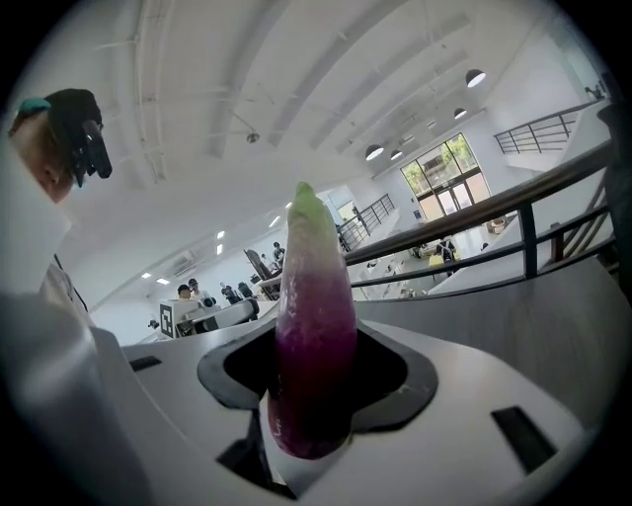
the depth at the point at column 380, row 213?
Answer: about 5960mm
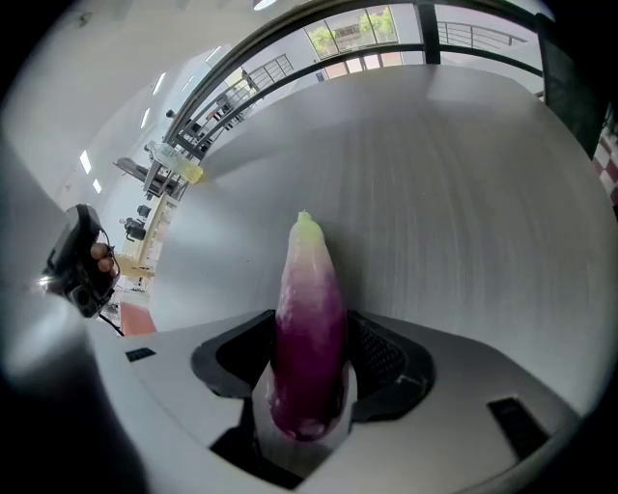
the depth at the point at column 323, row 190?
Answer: about 156mm
